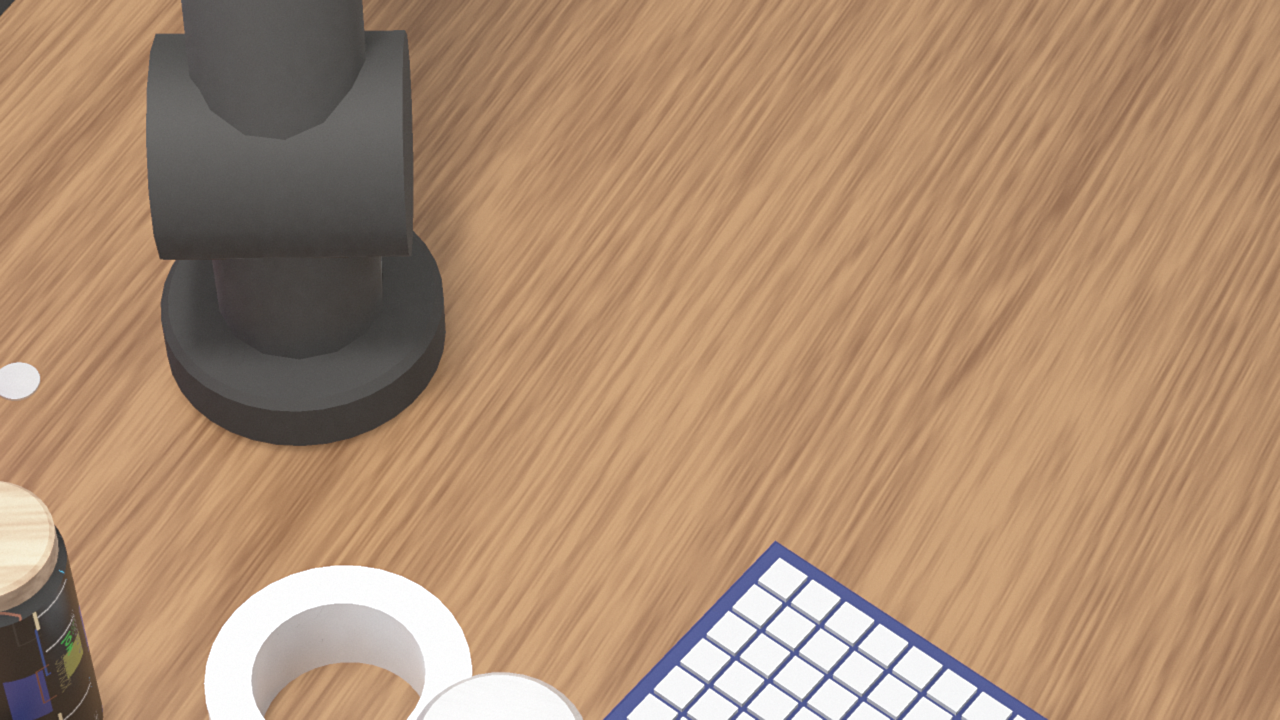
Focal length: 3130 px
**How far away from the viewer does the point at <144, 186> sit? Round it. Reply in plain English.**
In camera coordinates, the point at <144, 186> has a depth of 1.6 m.

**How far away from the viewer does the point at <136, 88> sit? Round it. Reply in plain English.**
In camera coordinates, the point at <136, 88> has a depth of 1.6 m.

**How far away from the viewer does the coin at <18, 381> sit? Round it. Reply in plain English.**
In camera coordinates, the coin at <18, 381> has a depth of 1.5 m.

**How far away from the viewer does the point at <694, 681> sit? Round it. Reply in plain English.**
In camera coordinates, the point at <694, 681> has a depth of 1.4 m.

